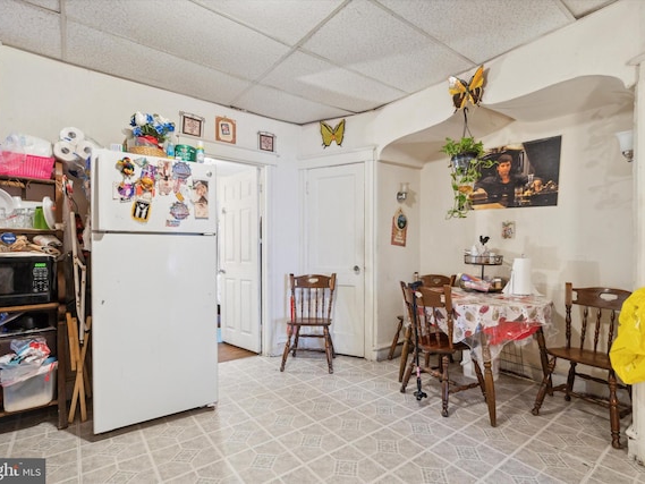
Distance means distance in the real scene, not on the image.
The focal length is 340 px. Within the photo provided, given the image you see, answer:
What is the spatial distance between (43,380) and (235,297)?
197cm

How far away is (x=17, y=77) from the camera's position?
234 cm

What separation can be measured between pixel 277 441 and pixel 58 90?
9.32 ft

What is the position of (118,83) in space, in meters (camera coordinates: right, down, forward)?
(-1.61, -1.26, 2.73)

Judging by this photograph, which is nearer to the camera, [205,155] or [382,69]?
[382,69]

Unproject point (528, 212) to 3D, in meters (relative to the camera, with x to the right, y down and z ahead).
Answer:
(1.79, -0.26, 2.92)

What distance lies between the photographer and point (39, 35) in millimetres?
2186

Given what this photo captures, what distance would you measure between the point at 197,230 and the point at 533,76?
248 centimetres

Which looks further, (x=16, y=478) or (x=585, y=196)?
(x=585, y=196)

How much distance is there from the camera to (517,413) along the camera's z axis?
91.6 inches

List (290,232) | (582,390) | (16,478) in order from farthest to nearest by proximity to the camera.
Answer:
(290,232)
(582,390)
(16,478)

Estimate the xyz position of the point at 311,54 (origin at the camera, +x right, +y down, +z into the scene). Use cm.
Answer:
(-8, -132, 240)

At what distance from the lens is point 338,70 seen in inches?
103

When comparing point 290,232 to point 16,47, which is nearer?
point 16,47

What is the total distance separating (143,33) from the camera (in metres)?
2.15

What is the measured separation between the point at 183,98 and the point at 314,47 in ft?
4.56

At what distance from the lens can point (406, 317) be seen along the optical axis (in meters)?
3.46

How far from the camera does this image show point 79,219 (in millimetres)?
2469

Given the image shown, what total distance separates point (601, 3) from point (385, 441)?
2768mm

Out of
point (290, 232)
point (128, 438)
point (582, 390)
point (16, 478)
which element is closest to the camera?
point (16, 478)

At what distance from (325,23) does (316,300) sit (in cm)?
246

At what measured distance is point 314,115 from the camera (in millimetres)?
3520

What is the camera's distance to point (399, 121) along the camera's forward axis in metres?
3.17
